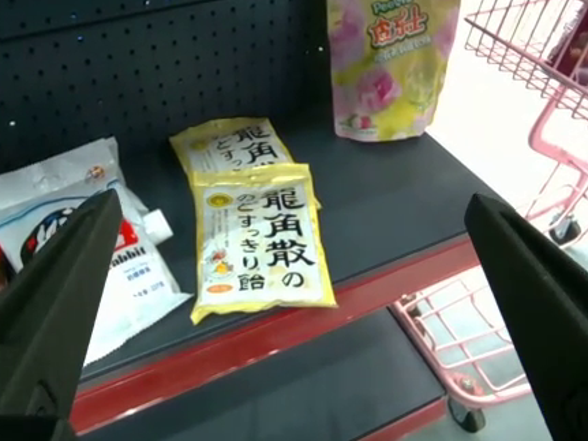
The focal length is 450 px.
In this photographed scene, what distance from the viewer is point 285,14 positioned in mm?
542

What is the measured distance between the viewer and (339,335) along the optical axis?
32.81 inches

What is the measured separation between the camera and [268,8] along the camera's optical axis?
52.8 cm

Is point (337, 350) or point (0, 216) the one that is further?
point (337, 350)

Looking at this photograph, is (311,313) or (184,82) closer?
(311,313)

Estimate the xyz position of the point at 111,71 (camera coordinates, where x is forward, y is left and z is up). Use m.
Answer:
(0.489, 0.206, 0.167)

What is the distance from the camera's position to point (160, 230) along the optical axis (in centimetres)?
44.4

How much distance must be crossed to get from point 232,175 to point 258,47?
0.554ft

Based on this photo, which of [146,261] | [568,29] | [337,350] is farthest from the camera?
[337,350]

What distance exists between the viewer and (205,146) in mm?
547

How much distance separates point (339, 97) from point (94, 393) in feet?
1.41

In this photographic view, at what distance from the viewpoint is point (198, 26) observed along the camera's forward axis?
0.50 metres

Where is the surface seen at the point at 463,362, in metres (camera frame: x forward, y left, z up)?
(0.809, -0.297, -0.252)

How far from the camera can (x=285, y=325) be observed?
0.42 metres

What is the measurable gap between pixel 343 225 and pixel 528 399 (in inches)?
26.41

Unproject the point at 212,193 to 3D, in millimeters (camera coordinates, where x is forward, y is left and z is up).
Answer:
(488, 91, 30)

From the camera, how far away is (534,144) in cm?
87.1

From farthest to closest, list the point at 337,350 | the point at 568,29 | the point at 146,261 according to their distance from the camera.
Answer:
the point at 337,350 → the point at 568,29 → the point at 146,261

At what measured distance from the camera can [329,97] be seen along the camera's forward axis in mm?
647

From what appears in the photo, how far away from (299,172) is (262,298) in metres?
0.18

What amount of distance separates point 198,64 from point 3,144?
241 millimetres

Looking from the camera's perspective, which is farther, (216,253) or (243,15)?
(243,15)

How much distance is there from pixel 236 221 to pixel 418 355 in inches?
20.40
